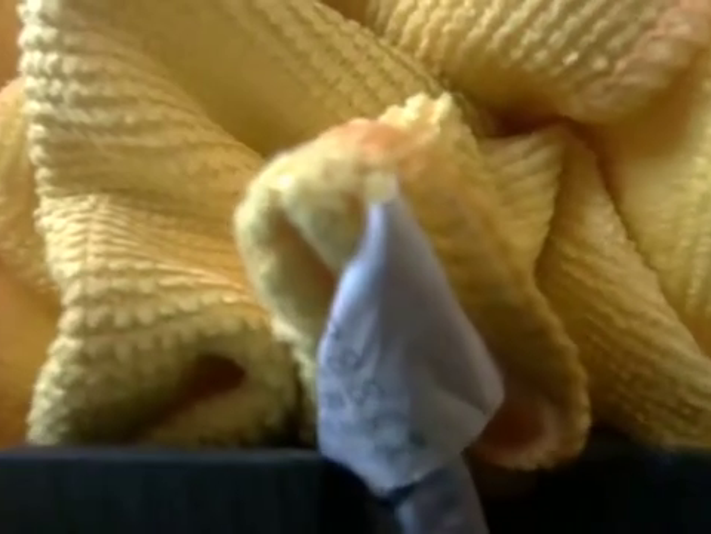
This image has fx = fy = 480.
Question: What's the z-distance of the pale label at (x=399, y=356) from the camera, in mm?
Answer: 56

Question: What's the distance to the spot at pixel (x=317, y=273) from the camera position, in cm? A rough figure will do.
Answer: 6

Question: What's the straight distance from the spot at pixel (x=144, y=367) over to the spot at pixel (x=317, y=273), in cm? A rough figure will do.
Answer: 3

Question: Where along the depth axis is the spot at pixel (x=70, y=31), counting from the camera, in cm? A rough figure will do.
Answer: 8

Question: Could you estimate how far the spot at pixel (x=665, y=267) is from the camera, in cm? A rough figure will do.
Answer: 8

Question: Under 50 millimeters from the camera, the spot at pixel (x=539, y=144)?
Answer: no

